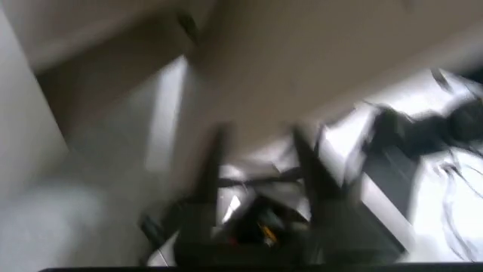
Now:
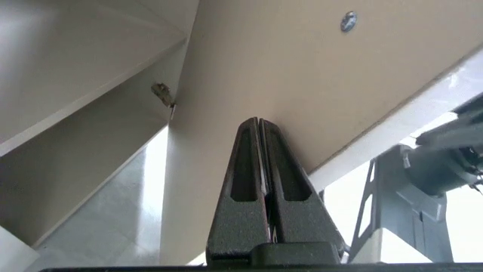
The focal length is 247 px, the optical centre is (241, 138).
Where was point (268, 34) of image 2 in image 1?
out of view
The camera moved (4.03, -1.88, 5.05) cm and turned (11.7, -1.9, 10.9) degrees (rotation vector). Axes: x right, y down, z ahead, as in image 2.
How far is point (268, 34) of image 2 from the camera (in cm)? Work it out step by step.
In image 1: out of view, so can't triangulate
Estimated depth: about 16.1 cm
